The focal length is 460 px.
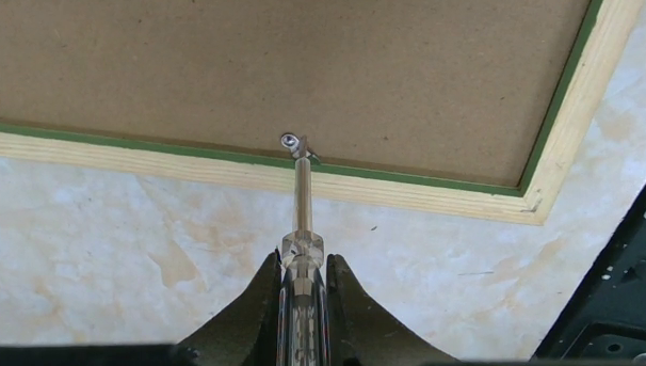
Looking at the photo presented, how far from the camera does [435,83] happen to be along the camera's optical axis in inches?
8.09

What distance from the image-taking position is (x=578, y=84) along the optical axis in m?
0.192

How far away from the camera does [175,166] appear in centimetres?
23.0

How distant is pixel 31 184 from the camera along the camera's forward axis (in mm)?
269

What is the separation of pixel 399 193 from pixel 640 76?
116mm

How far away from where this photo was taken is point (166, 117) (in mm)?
226

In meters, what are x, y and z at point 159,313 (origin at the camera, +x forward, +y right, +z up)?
(0.318, -0.116, -0.092)

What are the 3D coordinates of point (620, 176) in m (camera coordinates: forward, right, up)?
(0.232, 0.147, 0.003)

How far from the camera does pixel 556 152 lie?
0.208m

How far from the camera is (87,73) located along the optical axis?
217 millimetres

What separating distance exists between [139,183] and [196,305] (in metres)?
0.099

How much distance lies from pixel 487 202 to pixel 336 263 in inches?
4.66

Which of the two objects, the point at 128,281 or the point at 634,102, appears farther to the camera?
the point at 128,281

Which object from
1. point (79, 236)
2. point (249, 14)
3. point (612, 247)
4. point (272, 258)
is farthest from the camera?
point (79, 236)

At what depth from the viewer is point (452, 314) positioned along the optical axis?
11.46 inches

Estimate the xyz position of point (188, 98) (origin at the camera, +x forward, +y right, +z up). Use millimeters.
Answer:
(220, -65, 40)

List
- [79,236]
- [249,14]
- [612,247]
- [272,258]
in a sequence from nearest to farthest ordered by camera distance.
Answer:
1. [272,258]
2. [249,14]
3. [612,247]
4. [79,236]

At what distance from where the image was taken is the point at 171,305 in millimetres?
312

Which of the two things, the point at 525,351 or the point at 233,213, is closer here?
the point at 233,213

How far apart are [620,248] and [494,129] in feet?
0.362

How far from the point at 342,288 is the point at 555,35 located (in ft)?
0.482

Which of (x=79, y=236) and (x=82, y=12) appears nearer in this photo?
(x=82, y=12)

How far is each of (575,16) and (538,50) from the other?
0.056 feet
